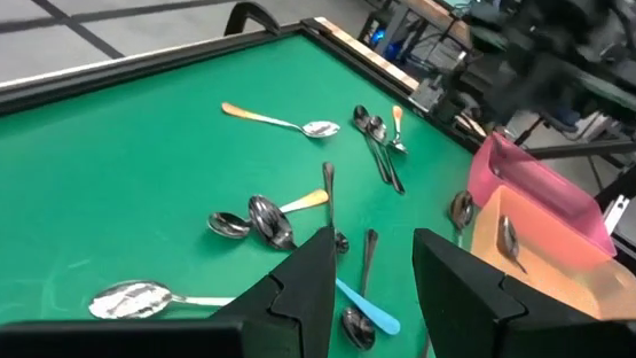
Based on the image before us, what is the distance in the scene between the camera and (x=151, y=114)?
446mm

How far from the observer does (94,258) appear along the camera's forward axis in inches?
11.97

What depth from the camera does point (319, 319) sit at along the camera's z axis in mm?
73

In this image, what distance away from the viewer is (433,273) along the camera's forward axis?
0.281 ft

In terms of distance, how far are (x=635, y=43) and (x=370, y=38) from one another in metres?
2.492

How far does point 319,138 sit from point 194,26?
2062mm

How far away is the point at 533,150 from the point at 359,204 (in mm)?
443

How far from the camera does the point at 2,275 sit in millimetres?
271

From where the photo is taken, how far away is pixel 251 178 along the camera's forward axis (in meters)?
0.441

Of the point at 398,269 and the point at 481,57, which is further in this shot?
the point at 398,269

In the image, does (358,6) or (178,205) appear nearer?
(178,205)

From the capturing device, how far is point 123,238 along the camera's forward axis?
32.6 cm

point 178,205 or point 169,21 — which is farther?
point 169,21

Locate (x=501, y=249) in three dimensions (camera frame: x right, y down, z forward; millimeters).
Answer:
(282, 108, 552)

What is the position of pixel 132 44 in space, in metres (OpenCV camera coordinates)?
(-0.921, -0.671, 1.898)

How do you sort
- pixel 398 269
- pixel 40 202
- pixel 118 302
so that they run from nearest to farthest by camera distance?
pixel 118 302 < pixel 40 202 < pixel 398 269

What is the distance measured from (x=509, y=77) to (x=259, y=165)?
0.956 ft

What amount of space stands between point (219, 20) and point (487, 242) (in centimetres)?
246.8

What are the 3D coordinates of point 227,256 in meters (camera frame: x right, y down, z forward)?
(-0.084, 0.073, 0.354)

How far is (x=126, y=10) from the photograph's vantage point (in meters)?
2.102

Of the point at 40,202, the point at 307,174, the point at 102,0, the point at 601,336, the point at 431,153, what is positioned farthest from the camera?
the point at 102,0

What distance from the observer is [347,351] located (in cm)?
33.4

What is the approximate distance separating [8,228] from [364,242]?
330 mm
